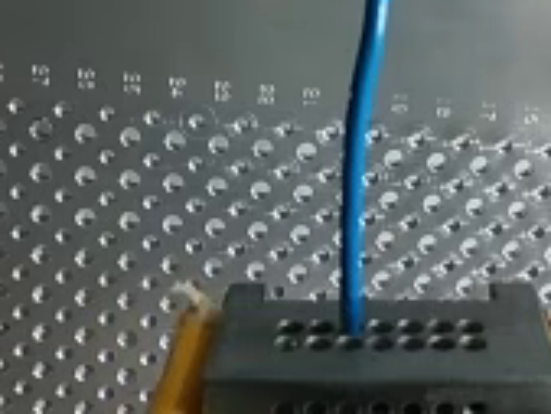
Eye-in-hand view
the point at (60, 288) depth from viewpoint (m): 0.478
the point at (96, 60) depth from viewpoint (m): 0.442
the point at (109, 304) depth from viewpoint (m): 0.478
